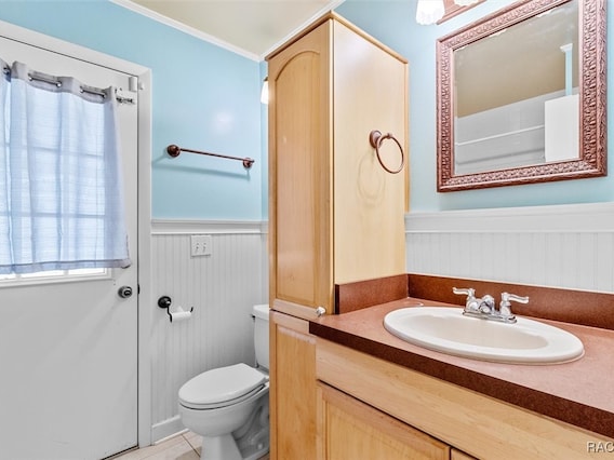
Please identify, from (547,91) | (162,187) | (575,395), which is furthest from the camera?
(162,187)

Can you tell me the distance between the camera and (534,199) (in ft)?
3.50

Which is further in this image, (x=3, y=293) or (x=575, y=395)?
(x=3, y=293)

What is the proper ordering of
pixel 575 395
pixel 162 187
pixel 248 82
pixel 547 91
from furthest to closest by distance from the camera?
pixel 248 82
pixel 162 187
pixel 547 91
pixel 575 395

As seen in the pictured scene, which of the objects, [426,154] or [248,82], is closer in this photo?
[426,154]

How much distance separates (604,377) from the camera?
2.03 feet

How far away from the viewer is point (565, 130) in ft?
3.26

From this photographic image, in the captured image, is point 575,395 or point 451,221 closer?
point 575,395

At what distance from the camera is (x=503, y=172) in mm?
1127

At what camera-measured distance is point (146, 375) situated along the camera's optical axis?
178 cm

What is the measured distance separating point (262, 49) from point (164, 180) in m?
1.10

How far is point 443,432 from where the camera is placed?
0.72m

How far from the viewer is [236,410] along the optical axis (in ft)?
5.01

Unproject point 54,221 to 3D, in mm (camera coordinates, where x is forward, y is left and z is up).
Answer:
(1488, 1119, 36)

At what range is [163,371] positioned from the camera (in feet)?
6.07

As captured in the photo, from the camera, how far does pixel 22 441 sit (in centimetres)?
146

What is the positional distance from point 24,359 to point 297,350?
1.22 m

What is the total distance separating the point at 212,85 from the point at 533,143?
179 centimetres

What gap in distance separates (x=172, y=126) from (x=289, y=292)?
124cm

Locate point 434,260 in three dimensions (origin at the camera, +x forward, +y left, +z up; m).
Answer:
(1.32, -0.53, -0.13)

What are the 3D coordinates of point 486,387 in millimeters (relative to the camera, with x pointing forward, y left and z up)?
(638, -366, -319)

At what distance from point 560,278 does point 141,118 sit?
2.02m

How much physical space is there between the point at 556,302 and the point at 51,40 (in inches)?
90.4
